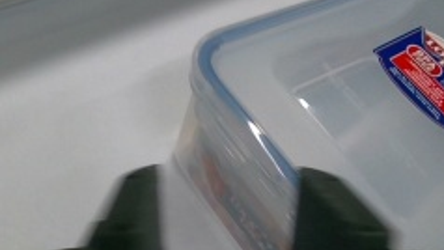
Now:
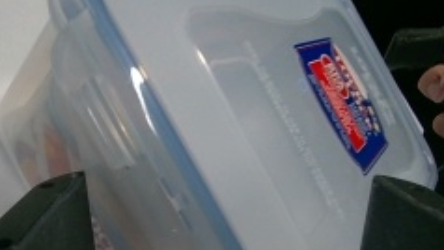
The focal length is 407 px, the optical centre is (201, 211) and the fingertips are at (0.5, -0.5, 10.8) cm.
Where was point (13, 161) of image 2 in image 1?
[188, 177]
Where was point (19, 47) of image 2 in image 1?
[183, 105]
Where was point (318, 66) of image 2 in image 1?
[402, 57]
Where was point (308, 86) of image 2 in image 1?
[389, 78]
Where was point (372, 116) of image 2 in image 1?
out of view
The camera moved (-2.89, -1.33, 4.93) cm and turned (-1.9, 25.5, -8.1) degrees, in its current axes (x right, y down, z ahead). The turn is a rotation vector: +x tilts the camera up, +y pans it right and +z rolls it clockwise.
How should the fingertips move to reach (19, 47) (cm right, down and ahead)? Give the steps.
Same point in image 1: (183, 105)
Lens distortion: small, but there's too little parallax to triangulate reliably
Depth ≈ 14.6 cm
Right of the camera = (x - centre x) · depth / focal length = (19 - 201) · 14.6 / 407 = -6.5 cm
Down from the camera = (y - centre y) · depth / focal length = (47 - 211) · 14.6 / 407 = -5.9 cm
Offset = (right, down, depth) - fingertips = (-6.5, -5.9, 14.6) - (0.5, -0.5, 10.8) = (-7.0, -5.4, 3.8) cm
If I closed now, would that point be between the fingertips? no
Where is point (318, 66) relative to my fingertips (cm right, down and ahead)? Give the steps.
Same point in image 1: (402, 57)
Lens distortion: small
With the camera's turn undone = (402, 57) rotated by (1.9, -25.5, 8.1) degrees = (226, 75)
Parallax in x = 226 - 318 = -92 px
Pixels from centre = 226 - 201 = 25 px
Depth = (focal length · move right - pixels from centre · move ahead) / parallax = (407 · (-2.89) - 25 · 4.93) / (-92) = (-1176.23 - 123.25) / (-92) = -1299.48 / (-92) = 14.1 cm
Right of the camera = (x - centre x) · depth / focal length = (318 - 201) · 14.1 / 407 = 4.1 cm
Down from the camera = (y - centre y) · depth / focal length = (66 - 211) · 14.1 / 407 = -5.0 cm
Offset = (right, down, depth) - fingertips = (4.1, -5.0, 14.1) - (0.5, -0.5, 10.8) = (3.6, -4.5, 3.3) cm
If I closed now, would that point be between the fingertips? no
